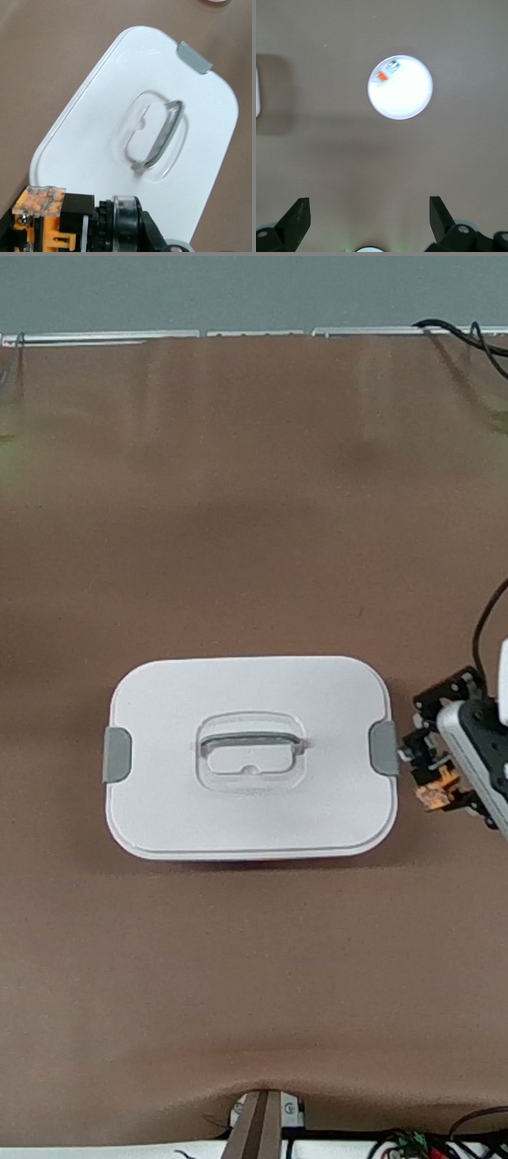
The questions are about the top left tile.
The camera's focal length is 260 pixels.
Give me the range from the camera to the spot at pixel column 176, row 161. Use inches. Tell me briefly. Looking through the camera, the spot at pixel column 176, row 161 is about 15.0in away.
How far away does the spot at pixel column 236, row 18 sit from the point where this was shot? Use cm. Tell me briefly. The estimated depth of the spot at pixel column 236, row 18 from the camera is 76.0cm.
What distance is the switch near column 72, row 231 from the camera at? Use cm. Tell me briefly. From the viewpoint of this photo, the switch near column 72, row 231 is 11.9cm away.
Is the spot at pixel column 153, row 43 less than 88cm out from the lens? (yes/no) Yes.
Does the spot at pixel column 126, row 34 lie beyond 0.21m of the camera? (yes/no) Yes.
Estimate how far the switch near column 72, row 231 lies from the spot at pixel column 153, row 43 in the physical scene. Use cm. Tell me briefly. The spot at pixel column 153, row 43 and the switch near column 72, row 231 are 35.5cm apart.
